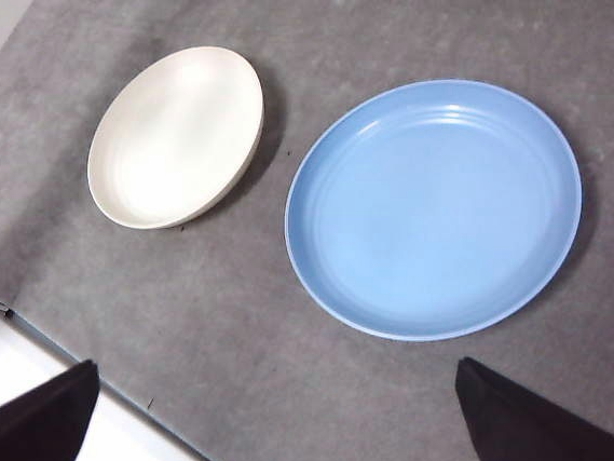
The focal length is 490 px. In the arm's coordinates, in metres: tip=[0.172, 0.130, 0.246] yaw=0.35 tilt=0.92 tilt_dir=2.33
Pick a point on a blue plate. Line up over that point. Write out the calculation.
Blue plate: at (430, 212)
Going straight down, the gripper lands at: (442, 447)
Error right in the image ~ 0.015 m (measured parallel to the ground, though from here the point appears left of the landing spot)
Error up in the image ~ 0.158 m
Image right, in the arm's axes = (cos(yaw), sin(yaw)) = (cos(0.35), sin(0.35)) = (0.939, 0.343)
Image up, in the arm's axes = (-sin(yaw), cos(yaw)) = (-0.343, 0.939)
Move = error right * image right + error up * image up = 0.015 * (0.939, 0.343) + 0.158 * (-0.343, 0.939) = (-0.040, 0.154) m
New position = tip + move = (0.172, 0.130) + (-0.040, 0.154) = (0.132, 0.284) m
Length of the move = sqrt((-0.040)**2 + 0.154**2) = 0.159 m
Lined up already (within 0.02 m)? 0.159 >= 0.02, so no
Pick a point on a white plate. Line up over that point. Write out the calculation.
White plate: at (178, 135)
Going straight down, the gripper lands at: (442, 447)
Error right in the image ~ -0.216 m
Error up in the image ~ 0.300 m
Image right, in the arm's axes = (cos(yaw), sin(yaw)) = (cos(0.35), sin(0.35)) = (0.939, 0.343)
Image up, in the arm's axes = (-sin(yaw), cos(yaw)) = (-0.343, 0.939)
Move = error right * image right + error up * image up = -0.216 * (0.939, 0.343) + 0.300 * (-0.343, 0.939) = (-0.306, 0.208) m
New position = tip + move = (0.172, 0.130) + (-0.306, 0.208) = (-0.134, 0.338) m
Length of the move = sqrt((-0.306)**2 + 0.208**2) = 0.370 m
Lined up already (within 0.02 m)? 0.370 >= 0.02, so no
